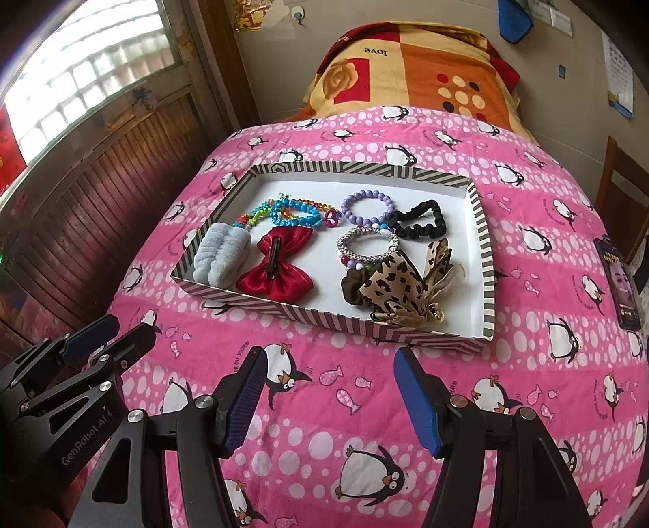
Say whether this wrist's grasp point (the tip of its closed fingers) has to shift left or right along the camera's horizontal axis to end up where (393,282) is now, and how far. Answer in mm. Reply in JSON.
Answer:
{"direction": "right", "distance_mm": 46}

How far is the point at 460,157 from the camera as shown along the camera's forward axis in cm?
33.2

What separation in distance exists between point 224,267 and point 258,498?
223 millimetres

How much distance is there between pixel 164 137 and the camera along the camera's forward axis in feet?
1.45

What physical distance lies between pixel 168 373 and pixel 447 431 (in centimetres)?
26.7

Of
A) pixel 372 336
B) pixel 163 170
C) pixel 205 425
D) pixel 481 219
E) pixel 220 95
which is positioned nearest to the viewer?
pixel 205 425

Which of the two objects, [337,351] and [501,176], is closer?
[337,351]

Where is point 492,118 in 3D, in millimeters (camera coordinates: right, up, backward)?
(362, 369, -360)

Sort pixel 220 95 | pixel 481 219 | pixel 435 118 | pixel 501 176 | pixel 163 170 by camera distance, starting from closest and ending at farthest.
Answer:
pixel 481 219, pixel 501 176, pixel 435 118, pixel 163 170, pixel 220 95

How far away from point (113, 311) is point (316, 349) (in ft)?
1.08

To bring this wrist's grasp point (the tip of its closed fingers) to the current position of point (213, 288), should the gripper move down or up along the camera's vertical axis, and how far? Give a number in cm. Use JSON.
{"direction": "up", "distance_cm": 3.6}

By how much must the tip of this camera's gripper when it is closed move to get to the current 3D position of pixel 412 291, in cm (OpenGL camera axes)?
(6.3, 3.4, -4.8)

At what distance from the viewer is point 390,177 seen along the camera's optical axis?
311 mm

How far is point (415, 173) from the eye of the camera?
0.29 m

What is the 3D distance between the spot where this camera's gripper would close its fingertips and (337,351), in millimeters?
87

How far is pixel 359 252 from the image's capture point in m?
0.27

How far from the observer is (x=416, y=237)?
259 millimetres

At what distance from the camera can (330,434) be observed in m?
0.17

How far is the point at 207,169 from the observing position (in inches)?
16.85

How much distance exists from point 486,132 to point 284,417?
56.0 centimetres

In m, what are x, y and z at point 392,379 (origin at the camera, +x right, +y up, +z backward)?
(0.055, -0.076, -0.194)

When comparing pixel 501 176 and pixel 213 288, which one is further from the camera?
pixel 501 176

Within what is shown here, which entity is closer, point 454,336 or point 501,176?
point 454,336

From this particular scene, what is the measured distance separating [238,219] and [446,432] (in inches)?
12.81

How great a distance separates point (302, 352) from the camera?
21.8 centimetres

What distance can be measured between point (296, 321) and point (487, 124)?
20.59 inches

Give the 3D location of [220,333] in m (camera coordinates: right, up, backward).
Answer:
(-0.109, -0.047, -0.240)
